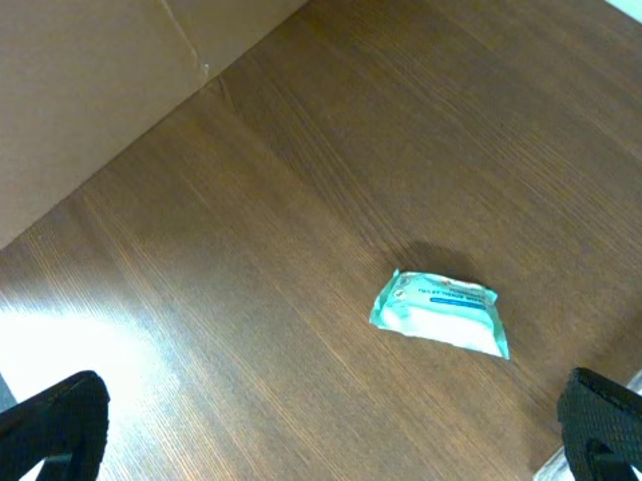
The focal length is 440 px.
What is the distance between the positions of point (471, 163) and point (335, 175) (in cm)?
15.2

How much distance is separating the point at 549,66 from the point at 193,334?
503 millimetres

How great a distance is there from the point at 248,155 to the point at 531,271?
33.8 centimetres

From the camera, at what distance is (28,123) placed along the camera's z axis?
43.9 centimetres

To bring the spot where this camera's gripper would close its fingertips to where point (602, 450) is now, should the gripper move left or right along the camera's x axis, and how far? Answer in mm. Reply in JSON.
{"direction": "right", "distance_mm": 45}

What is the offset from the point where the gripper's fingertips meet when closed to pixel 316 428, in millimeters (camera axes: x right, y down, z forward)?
(-10, 146, 322)

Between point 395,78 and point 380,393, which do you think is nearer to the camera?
point 380,393

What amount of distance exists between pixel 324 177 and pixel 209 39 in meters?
0.210

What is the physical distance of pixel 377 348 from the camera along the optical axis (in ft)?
1.406

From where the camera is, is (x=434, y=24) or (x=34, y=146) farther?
(x=434, y=24)

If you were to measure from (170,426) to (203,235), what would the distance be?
20.0 centimetres

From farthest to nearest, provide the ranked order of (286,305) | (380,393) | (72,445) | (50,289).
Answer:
(50,289) > (286,305) > (380,393) > (72,445)

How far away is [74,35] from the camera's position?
0.407m

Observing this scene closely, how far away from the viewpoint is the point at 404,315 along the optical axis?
1.263ft

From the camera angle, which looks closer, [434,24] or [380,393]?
[380,393]

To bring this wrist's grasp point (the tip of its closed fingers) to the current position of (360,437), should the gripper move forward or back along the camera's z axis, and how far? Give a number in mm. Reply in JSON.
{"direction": "forward", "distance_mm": 313}

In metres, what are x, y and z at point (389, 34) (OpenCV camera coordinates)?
(0.087, -0.258, 0.537)

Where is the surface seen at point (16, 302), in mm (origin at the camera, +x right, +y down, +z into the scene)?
(-342, 70, 510)

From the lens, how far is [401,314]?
0.385m

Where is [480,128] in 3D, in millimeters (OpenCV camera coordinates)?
(181, -126, 480)

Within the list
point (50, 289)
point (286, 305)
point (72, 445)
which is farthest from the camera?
point (50, 289)

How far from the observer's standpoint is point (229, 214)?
0.499 m

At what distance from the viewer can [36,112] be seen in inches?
17.19

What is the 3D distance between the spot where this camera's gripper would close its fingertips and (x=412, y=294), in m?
0.309

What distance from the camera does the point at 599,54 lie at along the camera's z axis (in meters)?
0.483

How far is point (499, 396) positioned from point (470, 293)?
10.3 centimetres

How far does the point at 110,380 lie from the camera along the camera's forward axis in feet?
1.518
